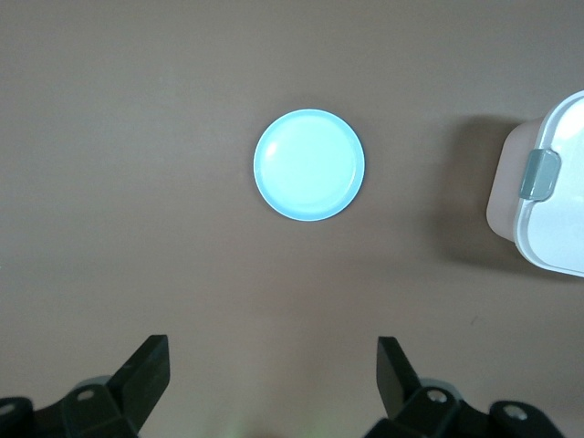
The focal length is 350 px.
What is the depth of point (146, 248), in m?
0.640
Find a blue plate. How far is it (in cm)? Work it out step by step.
Pixel: (308, 160)
Edge pixels: (309, 109), (309, 220)
Size in the image = 220 − 109 = 111 px
Actual size ≈ 18.4 cm
Distance = focal length × actual size / size in the image = 350 × 18.4 / 111 = 58.0 cm
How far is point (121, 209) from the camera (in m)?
0.630
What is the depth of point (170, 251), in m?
0.639
